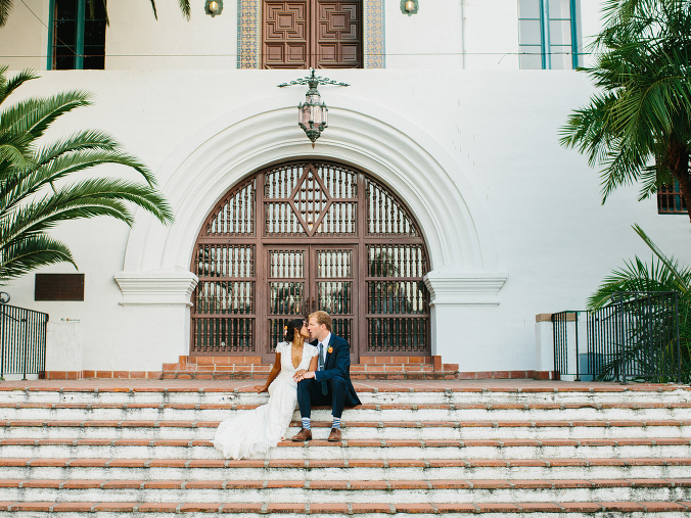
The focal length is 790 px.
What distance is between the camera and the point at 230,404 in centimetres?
805

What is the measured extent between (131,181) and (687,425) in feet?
26.1

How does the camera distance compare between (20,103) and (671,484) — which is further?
(20,103)

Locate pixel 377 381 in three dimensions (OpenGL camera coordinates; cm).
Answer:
(41, -160, -1033)

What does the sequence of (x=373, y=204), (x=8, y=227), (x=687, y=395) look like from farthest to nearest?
(x=373, y=204), (x=8, y=227), (x=687, y=395)

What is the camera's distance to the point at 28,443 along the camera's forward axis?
7.22 m

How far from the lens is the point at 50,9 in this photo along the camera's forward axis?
1262cm

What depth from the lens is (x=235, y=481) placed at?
21.9 ft

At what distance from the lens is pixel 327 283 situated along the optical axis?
39.4 feet

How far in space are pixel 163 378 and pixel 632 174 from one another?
23.3ft

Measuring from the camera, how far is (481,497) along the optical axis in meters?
6.73

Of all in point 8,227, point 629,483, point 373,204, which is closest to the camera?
point 629,483

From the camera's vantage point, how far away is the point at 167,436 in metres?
7.43

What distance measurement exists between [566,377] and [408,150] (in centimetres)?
399

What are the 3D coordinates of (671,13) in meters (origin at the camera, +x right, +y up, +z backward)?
(3.78, 2.86, -9.34)

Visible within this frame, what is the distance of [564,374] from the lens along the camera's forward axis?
11.0 meters

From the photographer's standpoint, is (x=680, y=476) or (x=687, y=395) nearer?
(x=680, y=476)

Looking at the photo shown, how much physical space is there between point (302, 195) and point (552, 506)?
269 inches

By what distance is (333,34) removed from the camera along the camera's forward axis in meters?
12.8

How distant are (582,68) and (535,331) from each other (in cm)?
371

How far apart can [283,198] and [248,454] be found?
5.86 metres

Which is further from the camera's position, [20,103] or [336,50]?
[336,50]

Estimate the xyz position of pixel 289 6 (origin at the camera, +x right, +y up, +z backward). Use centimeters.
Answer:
(-92, 414, -1284)
